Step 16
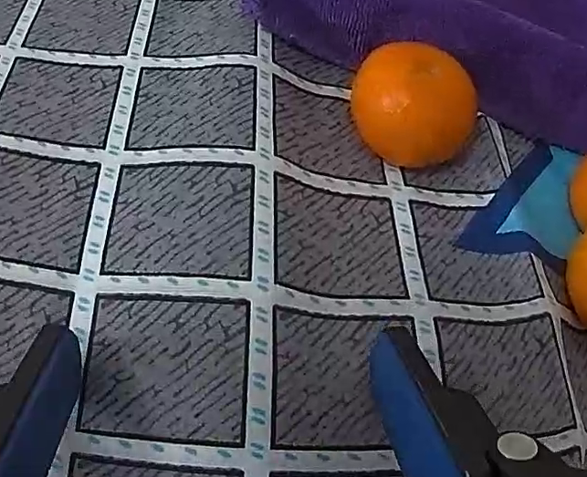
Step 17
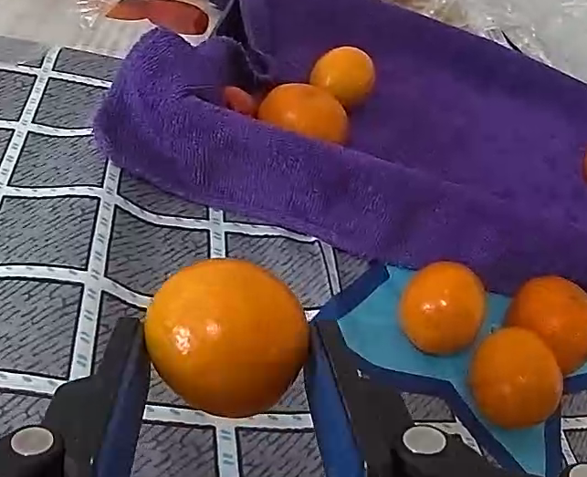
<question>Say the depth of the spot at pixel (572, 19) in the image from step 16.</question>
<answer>0.245 meters</answer>
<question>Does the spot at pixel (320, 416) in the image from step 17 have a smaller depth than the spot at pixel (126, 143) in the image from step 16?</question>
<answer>yes</answer>
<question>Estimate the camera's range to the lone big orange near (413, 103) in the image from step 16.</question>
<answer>0.152 meters</answer>
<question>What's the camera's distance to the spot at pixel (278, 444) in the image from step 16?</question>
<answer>0.115 meters</answer>
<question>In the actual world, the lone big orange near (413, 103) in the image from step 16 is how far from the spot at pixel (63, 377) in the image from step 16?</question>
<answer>0.114 meters</answer>
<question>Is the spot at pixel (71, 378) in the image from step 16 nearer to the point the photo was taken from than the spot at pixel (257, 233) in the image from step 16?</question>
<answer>yes</answer>
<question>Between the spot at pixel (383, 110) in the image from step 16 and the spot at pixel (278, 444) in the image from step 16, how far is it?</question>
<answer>0.093 meters</answer>
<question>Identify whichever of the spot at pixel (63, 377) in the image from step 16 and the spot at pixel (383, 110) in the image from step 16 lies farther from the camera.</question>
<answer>the spot at pixel (383, 110) in the image from step 16</answer>
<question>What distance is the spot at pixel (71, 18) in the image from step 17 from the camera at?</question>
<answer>0.250 meters</answer>
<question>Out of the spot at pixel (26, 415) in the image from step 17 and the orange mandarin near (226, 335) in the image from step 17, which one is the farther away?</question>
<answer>the spot at pixel (26, 415) in the image from step 17</answer>
